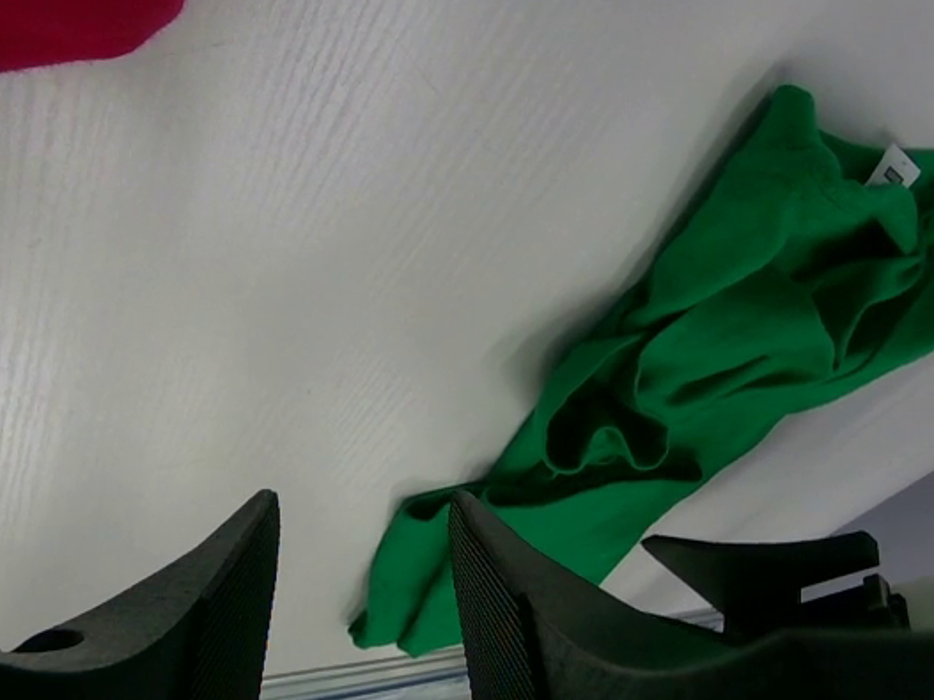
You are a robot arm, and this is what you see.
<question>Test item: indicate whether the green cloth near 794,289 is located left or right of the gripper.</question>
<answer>Right!</answer>
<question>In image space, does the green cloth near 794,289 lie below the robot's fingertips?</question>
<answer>No.</answer>
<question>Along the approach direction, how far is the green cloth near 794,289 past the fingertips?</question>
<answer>Roughly 11.3 centimeters.</answer>
